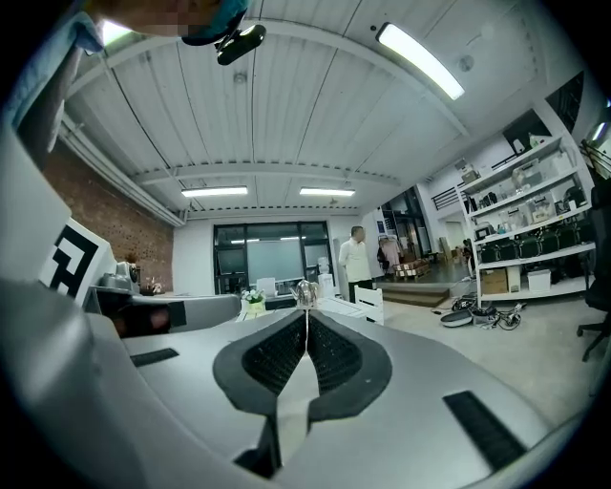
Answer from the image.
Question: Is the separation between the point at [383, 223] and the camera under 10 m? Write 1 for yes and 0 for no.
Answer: 1

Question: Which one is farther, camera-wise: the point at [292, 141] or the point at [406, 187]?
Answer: the point at [406, 187]

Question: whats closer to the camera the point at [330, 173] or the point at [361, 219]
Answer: the point at [330, 173]

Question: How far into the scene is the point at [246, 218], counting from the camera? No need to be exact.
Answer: 3.9 m

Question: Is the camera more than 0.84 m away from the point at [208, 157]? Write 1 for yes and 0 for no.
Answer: 1

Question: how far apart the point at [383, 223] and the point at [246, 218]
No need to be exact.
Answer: 4.7 m

